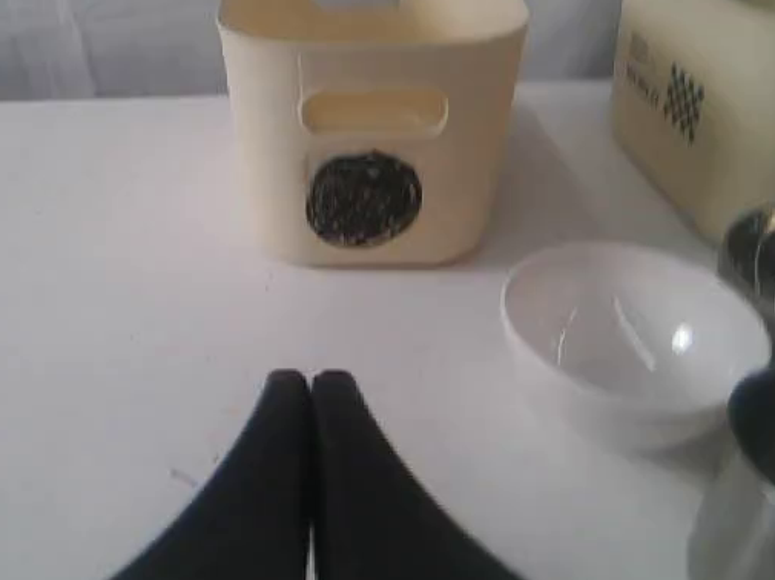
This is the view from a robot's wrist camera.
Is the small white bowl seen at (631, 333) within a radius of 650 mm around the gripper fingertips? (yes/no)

Yes.

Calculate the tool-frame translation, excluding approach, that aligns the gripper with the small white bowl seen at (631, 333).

169 mm to the right / 120 mm down.

